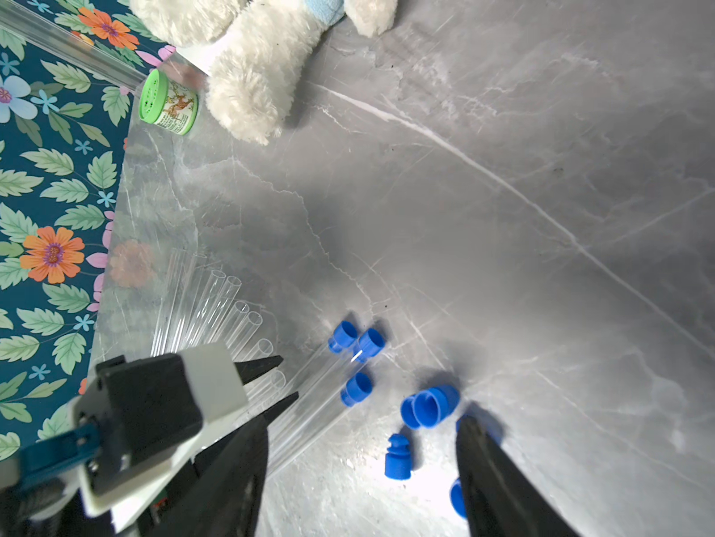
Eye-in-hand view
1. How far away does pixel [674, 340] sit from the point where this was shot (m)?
0.126 metres.
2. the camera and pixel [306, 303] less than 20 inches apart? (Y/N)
Y
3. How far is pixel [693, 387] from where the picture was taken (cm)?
Roughly 12.2 centimetres.
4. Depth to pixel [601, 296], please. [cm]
It's roughly 14.2 centimetres from the lens.
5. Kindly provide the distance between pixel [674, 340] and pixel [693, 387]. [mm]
It comes to 17 millimetres.
